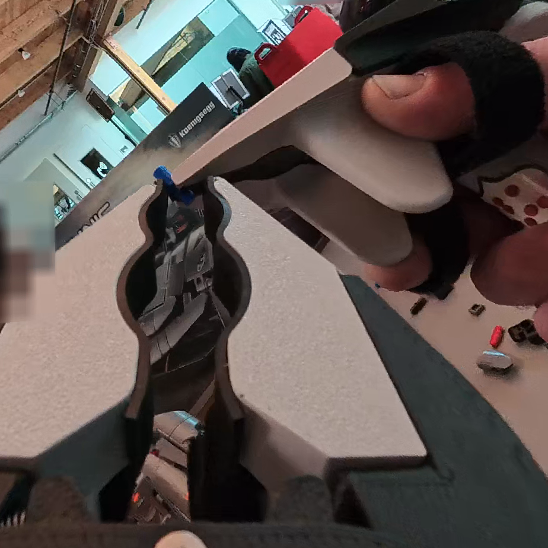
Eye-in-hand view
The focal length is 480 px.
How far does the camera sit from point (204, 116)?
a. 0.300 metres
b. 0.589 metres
b.
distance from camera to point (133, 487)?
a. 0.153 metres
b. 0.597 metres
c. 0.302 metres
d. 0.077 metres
c.
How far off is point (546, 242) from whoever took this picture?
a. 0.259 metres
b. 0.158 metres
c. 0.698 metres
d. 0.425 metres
b.
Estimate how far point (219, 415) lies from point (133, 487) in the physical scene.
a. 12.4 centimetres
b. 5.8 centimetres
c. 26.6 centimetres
c.
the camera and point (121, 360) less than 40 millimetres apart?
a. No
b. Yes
a.
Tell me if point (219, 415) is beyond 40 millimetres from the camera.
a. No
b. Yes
b.
